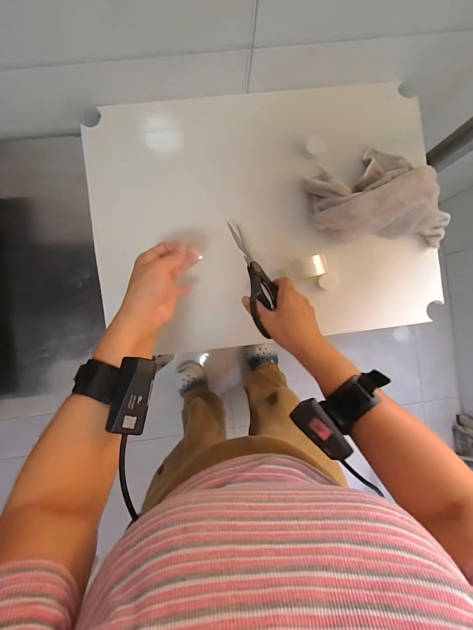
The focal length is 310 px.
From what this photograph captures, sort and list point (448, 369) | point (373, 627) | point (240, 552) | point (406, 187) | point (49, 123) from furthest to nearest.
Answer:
point (448, 369)
point (49, 123)
point (406, 187)
point (240, 552)
point (373, 627)

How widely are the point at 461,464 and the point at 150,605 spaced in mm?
284

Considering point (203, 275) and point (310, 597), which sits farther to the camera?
point (203, 275)

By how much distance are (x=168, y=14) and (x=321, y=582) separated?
0.668m

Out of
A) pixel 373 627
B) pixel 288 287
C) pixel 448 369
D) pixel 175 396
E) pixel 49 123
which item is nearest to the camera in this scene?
pixel 373 627

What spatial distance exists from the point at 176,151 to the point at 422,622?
645 millimetres

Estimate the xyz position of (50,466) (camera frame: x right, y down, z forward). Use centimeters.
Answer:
(-16.5, 13.5, 27.9)

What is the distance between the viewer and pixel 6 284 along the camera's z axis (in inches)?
20.76

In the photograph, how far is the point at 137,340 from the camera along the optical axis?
1.108ft

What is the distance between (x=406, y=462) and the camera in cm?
30.7

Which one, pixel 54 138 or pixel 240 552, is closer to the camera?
pixel 240 552

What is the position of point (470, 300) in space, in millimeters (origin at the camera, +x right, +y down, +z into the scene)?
(893, -55, 1195)

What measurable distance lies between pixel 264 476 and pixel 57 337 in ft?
1.428

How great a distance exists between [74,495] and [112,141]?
51.3 centimetres

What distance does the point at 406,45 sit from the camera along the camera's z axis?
2.112 ft

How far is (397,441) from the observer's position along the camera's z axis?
31.5cm

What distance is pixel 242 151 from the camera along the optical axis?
583mm

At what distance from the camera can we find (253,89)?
0.506m

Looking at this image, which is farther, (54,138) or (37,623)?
(54,138)

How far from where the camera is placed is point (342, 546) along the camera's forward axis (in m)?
0.208

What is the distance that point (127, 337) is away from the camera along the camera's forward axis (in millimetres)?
330

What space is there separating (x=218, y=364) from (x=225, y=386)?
0.093 metres

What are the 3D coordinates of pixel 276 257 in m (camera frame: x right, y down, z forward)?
(0.069, -0.100, 0.545)
